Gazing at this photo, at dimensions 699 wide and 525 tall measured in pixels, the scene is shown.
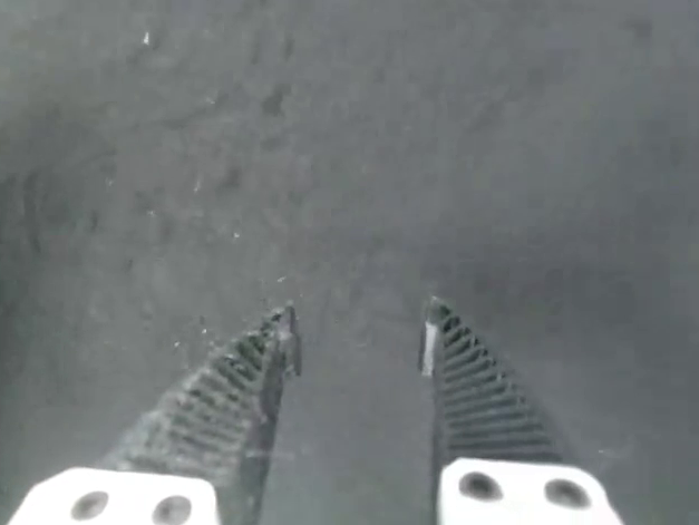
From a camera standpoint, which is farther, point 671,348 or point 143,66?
point 671,348

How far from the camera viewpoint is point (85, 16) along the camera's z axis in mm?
190

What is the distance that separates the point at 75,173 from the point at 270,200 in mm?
76

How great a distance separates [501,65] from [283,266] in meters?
0.117

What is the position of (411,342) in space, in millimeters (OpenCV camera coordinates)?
(26, 33, 209)

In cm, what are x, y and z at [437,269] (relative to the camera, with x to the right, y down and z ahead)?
(3.6, 0.3, 20.6)

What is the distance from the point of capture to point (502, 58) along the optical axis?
198 mm

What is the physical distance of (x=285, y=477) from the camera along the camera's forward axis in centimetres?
21.2

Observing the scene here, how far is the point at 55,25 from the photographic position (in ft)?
0.622

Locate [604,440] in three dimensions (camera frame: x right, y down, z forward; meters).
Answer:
(0.107, 0.075, 0.216)

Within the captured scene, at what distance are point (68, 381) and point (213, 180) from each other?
0.100 m

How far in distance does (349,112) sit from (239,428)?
5.56 inches

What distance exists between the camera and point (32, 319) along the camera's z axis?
0.201 m

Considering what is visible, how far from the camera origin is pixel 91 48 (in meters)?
0.191

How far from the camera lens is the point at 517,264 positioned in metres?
0.207

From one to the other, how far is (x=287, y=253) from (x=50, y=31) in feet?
0.402

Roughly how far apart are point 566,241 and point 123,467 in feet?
0.597

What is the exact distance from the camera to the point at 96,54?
191 millimetres

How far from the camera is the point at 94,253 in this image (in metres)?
0.199

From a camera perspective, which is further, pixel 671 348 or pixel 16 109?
pixel 671 348
